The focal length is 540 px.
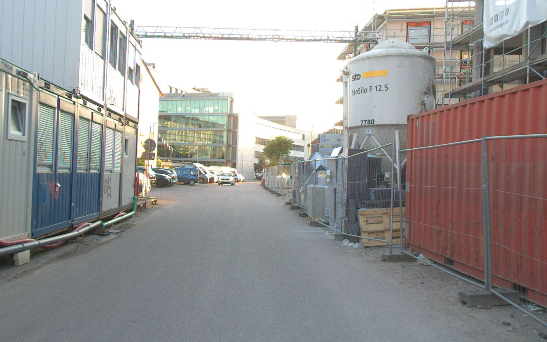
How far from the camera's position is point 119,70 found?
16.1 meters

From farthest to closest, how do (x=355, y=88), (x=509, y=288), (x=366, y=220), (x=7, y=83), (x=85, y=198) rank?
(x=355, y=88) → (x=85, y=198) → (x=366, y=220) → (x=7, y=83) → (x=509, y=288)

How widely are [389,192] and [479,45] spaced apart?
12.4 metres

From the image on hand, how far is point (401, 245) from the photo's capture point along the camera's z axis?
1171cm

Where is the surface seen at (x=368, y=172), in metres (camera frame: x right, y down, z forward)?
(2.31, 0.04, 13.07)

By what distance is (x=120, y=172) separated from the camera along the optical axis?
54.1 feet

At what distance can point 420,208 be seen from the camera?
403 inches

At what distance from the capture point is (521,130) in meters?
6.80

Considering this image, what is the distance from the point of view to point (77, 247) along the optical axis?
11.3 metres

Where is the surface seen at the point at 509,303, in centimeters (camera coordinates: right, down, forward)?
(272, 145, 626)

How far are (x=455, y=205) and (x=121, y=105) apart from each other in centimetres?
1083

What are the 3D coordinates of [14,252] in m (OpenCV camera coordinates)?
(-4.11, 1.22, 8.48)

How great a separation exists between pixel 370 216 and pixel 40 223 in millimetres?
6711

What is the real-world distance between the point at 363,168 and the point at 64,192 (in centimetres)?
677

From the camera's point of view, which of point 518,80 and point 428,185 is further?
point 518,80

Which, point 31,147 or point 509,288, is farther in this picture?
point 31,147

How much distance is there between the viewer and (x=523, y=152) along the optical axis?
6821 millimetres

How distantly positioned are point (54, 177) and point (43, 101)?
1641 mm

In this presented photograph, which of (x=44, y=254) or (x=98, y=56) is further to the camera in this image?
(x=98, y=56)

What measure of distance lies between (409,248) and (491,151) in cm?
455

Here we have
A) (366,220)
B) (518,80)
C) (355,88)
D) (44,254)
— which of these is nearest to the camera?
(44,254)

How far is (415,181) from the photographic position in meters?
10.4

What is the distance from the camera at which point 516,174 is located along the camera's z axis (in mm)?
6844
